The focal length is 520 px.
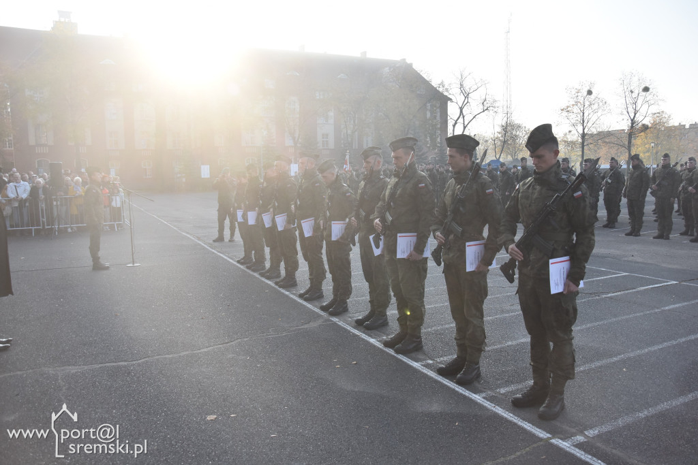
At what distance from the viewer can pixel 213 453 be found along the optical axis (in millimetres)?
3498

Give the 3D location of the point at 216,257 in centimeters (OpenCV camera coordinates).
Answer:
(-304, 58, 1192)

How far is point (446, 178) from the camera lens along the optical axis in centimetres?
2466

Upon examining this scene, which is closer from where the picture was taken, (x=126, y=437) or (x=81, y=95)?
(x=126, y=437)

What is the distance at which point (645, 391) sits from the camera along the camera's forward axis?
438cm

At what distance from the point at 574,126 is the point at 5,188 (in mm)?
42449

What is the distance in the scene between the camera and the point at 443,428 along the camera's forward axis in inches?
149

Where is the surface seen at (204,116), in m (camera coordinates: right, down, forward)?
(-15.55, -12.50, 56.03)

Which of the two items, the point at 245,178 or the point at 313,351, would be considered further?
the point at 245,178

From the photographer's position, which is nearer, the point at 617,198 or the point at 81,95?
the point at 617,198

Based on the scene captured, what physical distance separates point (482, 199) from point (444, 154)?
49.5 m

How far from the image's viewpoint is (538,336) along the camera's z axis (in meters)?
4.10

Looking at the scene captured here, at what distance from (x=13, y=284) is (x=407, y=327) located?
23.9 feet

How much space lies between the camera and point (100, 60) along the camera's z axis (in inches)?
2256

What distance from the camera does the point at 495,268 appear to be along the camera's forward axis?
401 inches

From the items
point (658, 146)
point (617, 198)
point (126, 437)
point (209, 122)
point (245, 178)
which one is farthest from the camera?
point (658, 146)

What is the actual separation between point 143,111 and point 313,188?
56.3m

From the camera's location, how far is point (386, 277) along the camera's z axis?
6203mm

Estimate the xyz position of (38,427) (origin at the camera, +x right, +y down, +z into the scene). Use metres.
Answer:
(-2.33, 1.47, 3.90)

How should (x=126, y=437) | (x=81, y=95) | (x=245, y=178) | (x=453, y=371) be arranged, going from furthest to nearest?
(x=81, y=95)
(x=245, y=178)
(x=453, y=371)
(x=126, y=437)

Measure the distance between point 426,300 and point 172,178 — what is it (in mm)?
54133

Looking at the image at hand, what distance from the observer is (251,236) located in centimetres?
1084

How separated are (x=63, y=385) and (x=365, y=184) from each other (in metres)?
3.76
